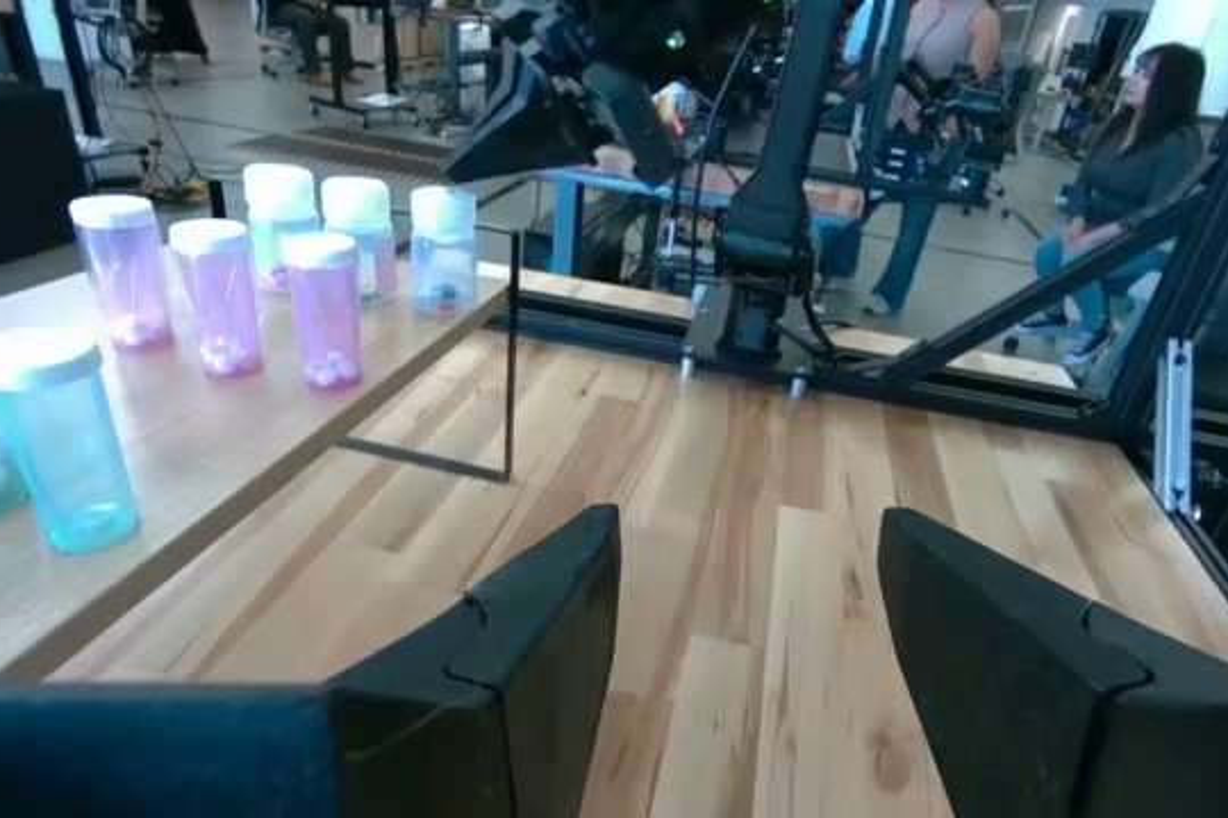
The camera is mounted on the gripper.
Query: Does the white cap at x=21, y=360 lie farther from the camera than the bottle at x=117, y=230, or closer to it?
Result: Closer
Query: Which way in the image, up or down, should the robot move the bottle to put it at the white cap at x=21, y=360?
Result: Down
